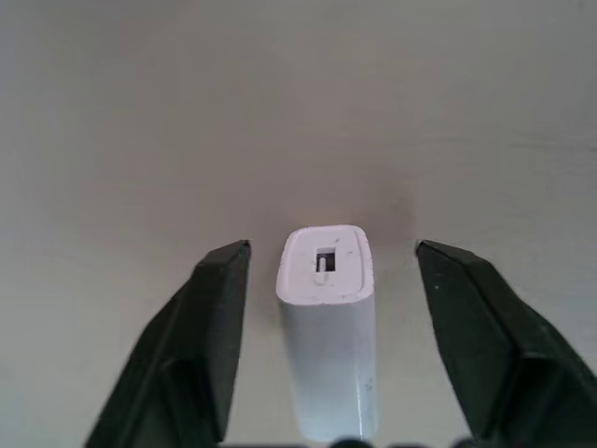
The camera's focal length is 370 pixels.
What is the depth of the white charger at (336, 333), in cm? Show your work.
Physical span ≈ 2.3 cm
Opposite edges: (283, 336), (375, 331)
Apparent span = sqrt((375 - 283)^2 + (336 - 331)^2) = 92 px
Depth = focal length * physical span / apparent span = 370 * 2.3 / 92 = 9.2 cm
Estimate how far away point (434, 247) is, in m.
0.10
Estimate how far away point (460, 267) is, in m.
0.08
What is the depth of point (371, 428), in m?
0.10
